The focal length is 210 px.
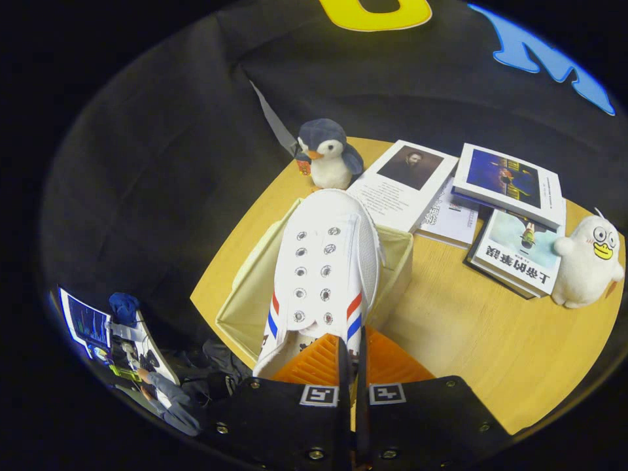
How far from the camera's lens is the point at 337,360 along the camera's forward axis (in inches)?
3.66

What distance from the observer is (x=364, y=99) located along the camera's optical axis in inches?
22.59

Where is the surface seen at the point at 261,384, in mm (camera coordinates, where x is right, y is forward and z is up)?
(-25, 65, -68)

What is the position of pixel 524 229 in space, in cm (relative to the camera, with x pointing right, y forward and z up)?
(37.3, 24.8, 1.8)

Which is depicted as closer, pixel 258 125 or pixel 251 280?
pixel 251 280

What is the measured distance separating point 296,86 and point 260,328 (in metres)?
0.948

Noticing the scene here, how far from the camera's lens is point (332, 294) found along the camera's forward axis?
0.130m

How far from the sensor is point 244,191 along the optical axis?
1075 millimetres

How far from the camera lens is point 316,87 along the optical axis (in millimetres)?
627

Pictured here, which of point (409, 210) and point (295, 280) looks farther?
point (409, 210)

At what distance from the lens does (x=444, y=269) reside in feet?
1.176

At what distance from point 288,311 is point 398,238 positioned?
0.584 ft

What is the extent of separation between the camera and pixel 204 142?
80.4cm

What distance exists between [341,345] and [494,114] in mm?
644

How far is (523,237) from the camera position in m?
0.244

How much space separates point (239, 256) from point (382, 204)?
0.458 m

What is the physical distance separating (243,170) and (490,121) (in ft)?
3.451

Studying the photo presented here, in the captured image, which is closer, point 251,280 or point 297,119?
point 251,280

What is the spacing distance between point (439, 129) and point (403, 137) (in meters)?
0.146

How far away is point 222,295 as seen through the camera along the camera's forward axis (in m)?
0.601

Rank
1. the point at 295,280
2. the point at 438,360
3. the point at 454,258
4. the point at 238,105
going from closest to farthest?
1. the point at 295,280
2. the point at 438,360
3. the point at 454,258
4. the point at 238,105

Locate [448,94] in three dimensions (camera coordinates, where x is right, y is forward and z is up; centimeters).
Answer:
(32.5, 36.3, 44.4)

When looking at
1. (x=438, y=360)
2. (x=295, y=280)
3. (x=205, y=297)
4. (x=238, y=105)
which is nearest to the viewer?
(x=295, y=280)
